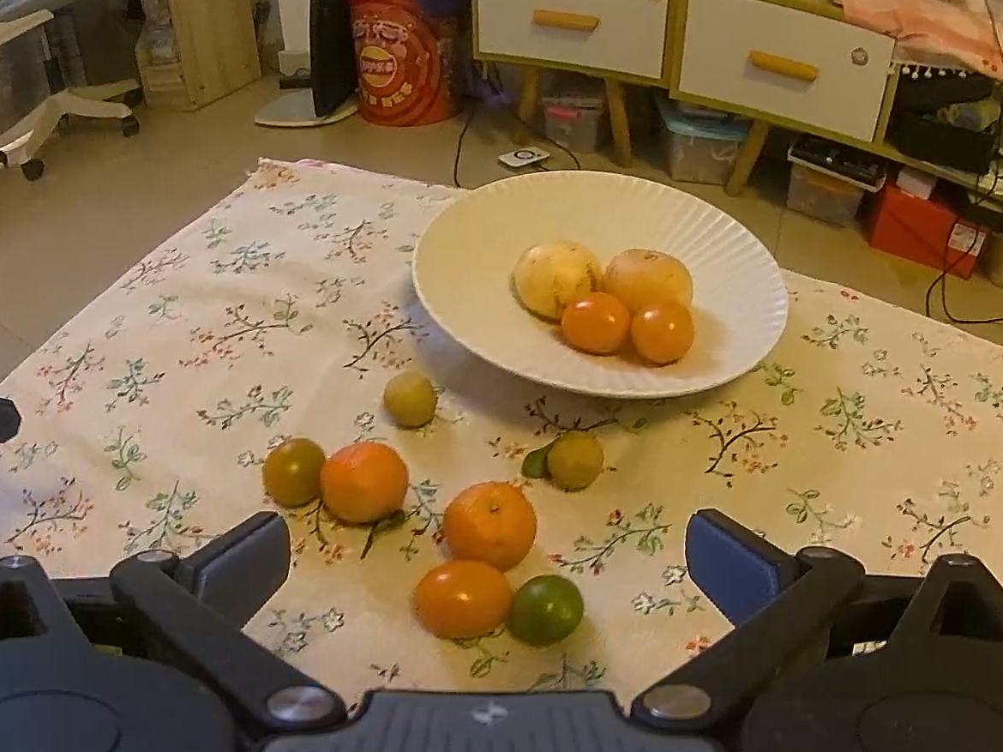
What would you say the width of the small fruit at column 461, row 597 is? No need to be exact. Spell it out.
four centimetres

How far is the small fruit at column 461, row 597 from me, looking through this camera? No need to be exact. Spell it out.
twenty-three centimetres

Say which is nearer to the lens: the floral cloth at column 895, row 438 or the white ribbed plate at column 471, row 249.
the floral cloth

